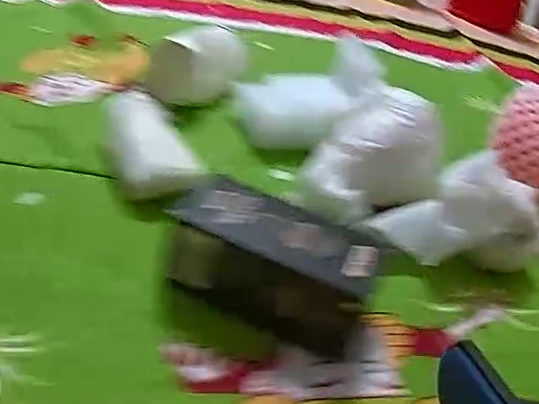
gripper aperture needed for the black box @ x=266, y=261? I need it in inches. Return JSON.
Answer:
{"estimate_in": 2.0}
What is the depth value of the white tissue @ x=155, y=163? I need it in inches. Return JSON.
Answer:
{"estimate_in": 10.5}
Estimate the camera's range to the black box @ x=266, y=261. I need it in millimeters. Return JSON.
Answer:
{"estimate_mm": 198}
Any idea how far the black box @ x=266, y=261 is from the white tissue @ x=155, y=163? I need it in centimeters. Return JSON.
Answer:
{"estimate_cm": 9.3}
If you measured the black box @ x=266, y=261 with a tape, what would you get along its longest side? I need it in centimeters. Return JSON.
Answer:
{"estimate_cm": 7.7}
